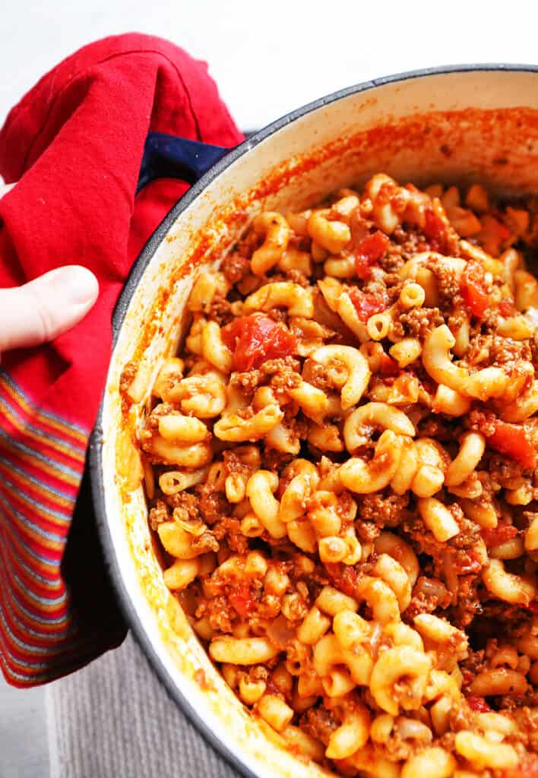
Prompt: Could you tell me the width of the diced tomato chunk @ (x=257, y=341)?
(A) 3.8 cm
(B) 5.9 cm
(C) 2.5 cm
Response: (C) 2.5 cm

